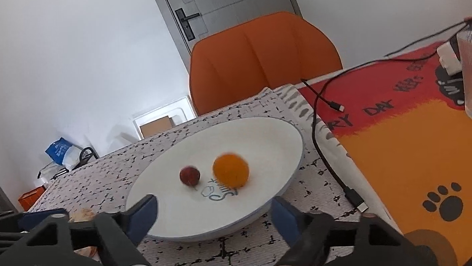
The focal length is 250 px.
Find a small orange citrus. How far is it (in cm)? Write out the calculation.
Location: (230, 168)
Endpoints: (214, 160), (247, 180)
Span in pixels = sqrt((247 - 214)**2 + (180 - 160)**2) = 39 px
Physical span ~ 4.0 cm
Depth = focal length * physical span / span in pixels = 250 * 4.0 / 39 = 25.6 cm
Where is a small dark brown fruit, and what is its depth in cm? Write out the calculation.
Location: (189, 176)
Endpoints: (179, 173), (199, 178)
Span in pixels = sqrt((199 - 179)**2 + (178 - 173)**2) = 21 px
Physical span ~ 2.5 cm
Depth = focal length * physical span / span in pixels = 250 * 2.5 / 21 = 29.8 cm
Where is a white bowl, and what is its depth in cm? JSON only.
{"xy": [210, 211], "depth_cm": 24.8}
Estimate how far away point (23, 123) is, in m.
1.835
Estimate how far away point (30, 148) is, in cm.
194.6
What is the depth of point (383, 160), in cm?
21.4
